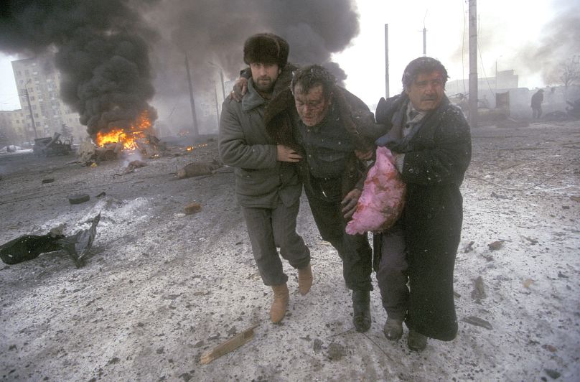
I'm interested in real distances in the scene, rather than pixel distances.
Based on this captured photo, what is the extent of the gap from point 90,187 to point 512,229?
10056mm

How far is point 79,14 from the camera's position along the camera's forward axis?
74.3 ft

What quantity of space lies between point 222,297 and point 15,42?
1271 inches

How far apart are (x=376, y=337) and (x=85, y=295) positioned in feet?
8.91

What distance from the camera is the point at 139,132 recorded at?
1983 centimetres

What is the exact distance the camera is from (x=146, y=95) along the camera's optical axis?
24875mm

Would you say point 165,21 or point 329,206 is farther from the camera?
point 165,21

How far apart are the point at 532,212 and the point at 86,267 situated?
5.39 metres

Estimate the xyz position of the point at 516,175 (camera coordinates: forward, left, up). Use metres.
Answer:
(5.40, -4.04, 0.28)

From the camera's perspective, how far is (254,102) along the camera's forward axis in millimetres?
2143

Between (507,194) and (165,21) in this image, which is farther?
(165,21)

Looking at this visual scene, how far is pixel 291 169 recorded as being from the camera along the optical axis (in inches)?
92.7

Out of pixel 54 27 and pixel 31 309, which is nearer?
pixel 31 309

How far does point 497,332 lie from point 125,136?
21.6m

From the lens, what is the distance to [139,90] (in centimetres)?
2420

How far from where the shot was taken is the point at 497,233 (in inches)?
128

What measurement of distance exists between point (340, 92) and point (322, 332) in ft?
5.47

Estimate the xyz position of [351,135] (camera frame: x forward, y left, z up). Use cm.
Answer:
(192, -39, 35)

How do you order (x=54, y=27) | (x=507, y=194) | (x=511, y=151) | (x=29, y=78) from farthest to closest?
(x=29, y=78), (x=54, y=27), (x=511, y=151), (x=507, y=194)

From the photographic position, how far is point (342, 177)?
209 cm

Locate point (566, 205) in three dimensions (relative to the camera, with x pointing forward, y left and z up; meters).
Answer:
(3.73, -3.41, -0.18)

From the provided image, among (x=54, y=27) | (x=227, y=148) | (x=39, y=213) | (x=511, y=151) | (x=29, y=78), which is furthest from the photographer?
(x=29, y=78)

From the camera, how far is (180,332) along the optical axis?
2285 mm
